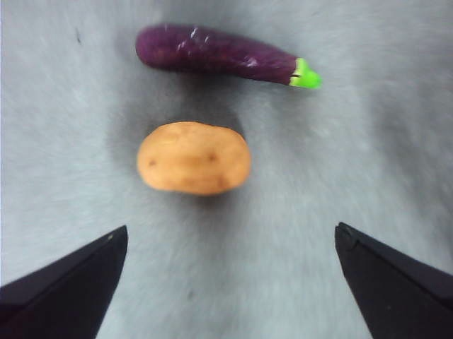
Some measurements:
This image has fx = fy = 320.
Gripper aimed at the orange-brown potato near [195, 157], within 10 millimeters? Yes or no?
no
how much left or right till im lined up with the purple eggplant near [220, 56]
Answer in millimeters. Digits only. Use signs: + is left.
10
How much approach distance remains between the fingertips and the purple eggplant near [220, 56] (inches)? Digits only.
7.7
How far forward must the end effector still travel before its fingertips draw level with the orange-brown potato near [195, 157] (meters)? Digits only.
0.126
